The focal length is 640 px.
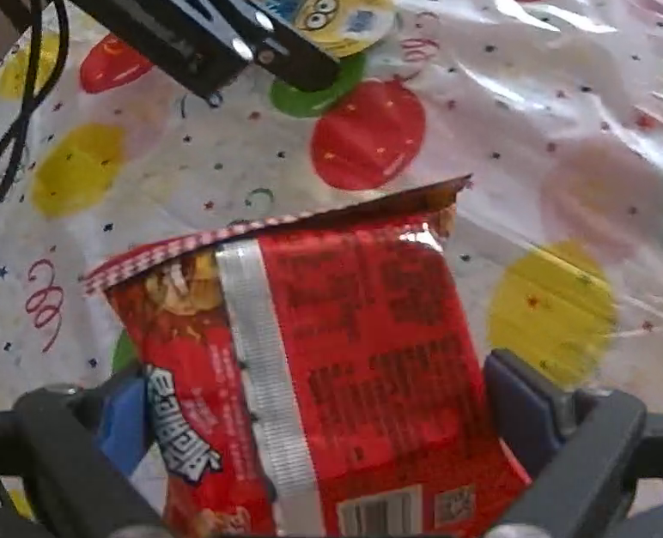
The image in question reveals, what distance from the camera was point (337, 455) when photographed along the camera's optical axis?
4.53 inches

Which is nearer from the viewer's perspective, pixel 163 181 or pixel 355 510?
pixel 355 510

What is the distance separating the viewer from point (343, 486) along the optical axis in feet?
0.374

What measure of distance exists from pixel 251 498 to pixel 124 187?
168 millimetres

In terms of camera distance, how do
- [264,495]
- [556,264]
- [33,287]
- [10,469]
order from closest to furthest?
[10,469] < [264,495] < [556,264] < [33,287]

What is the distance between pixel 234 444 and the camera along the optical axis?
0.113m

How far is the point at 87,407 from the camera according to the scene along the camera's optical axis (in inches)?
3.75

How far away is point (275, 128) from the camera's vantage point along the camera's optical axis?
0.243 metres

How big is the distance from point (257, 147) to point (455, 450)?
155mm

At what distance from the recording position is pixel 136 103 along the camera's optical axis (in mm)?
261

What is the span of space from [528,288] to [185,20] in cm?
13.2

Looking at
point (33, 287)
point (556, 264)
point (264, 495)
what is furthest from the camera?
point (33, 287)

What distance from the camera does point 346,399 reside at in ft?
0.388

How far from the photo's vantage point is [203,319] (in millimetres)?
119

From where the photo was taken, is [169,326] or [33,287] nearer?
[169,326]

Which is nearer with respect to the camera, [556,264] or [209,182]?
[556,264]

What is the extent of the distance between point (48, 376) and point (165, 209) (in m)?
0.078

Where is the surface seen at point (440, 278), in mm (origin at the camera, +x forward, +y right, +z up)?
(129, 22, -2)

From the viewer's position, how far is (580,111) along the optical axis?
221 millimetres

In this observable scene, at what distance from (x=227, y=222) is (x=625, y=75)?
164 mm

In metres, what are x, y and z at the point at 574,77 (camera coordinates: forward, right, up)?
(0.227, 0.094, 0.073)

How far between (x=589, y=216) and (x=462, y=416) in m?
0.114

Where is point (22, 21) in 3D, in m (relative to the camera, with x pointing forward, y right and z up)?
(0.536, -0.302, 0.235)
